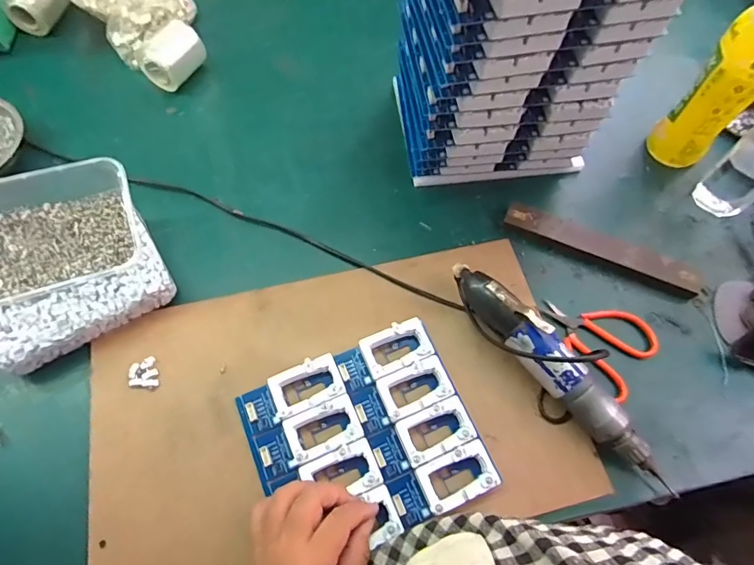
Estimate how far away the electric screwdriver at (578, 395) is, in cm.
41.8
